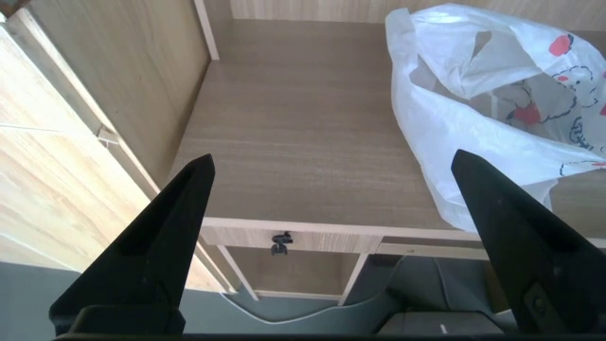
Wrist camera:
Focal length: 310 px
The z-distance from the camera to the surface at (x=269, y=297) is 104.6 centimeters.
Between the surface at (x=225, y=68) and the surface at (x=416, y=88), the one lying at greater depth is the surface at (x=225, y=68).
The image puts the surface at (x=323, y=292) at a depth of 95.3 centimeters.
The distance between the lens and the surface at (x=30, y=70) is 27.6 centimeters.
The vector from the surface at (x=269, y=297) to the surface at (x=30, y=70) has a length of 92.4 centimeters.
The actual distance between the surface at (x=304, y=116) and the surface at (x=225, y=68) is close to 19.2 centimeters.
